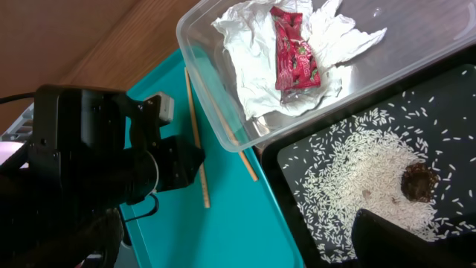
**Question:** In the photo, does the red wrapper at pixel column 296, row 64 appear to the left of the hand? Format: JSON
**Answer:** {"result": false}

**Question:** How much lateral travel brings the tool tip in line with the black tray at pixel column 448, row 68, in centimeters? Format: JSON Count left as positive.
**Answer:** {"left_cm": -23.3}

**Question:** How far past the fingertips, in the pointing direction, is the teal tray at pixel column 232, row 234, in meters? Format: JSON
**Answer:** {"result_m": 0.205}

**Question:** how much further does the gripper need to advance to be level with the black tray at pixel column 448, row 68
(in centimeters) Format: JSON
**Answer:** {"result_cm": 19.9}

